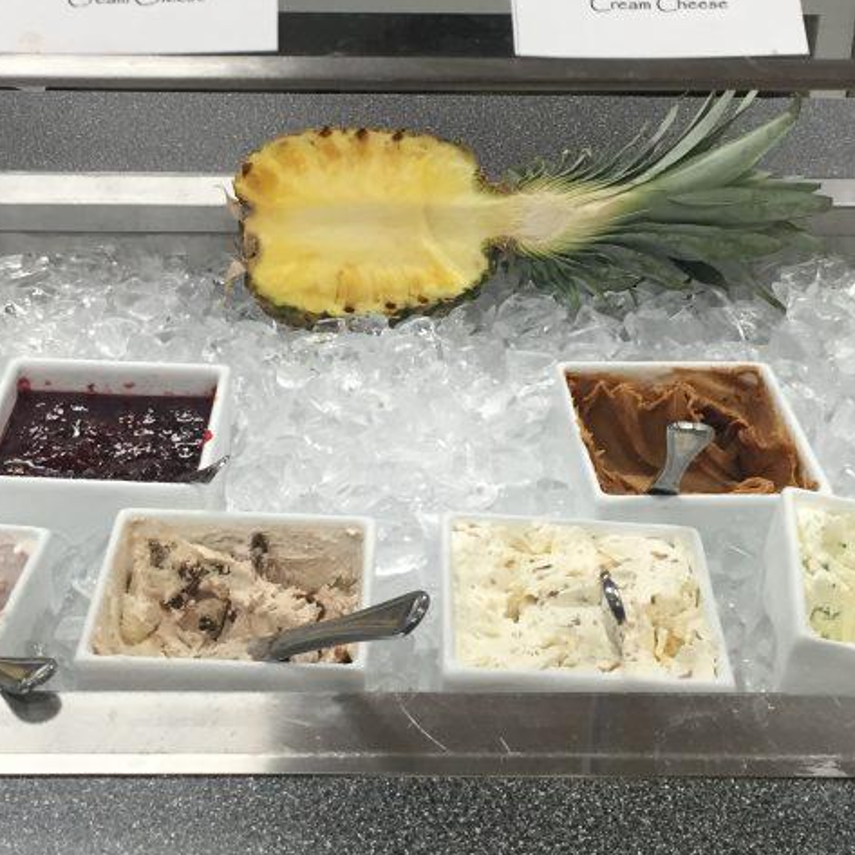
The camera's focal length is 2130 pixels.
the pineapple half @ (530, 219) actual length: 299 mm
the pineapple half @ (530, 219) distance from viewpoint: 1113 mm
